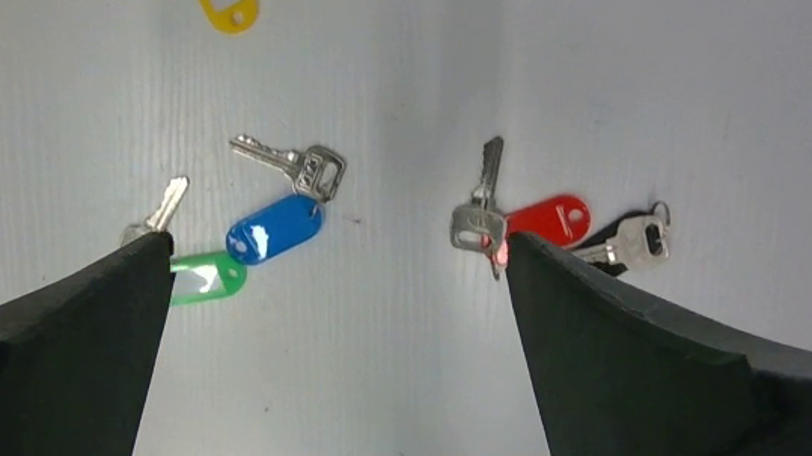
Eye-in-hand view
Operator: If this shot were displayed unmirrored, unlike a selfie preview, is the red-tagged key located at x=559, y=218 on the left or right of the blue tag located at x=291, y=220?
Robot: right
Operator: After a left-right flip of the picture, where would the red-tagged key located at x=559, y=218 sit relative to the blue tag located at x=291, y=220: right or left?
Robot: left
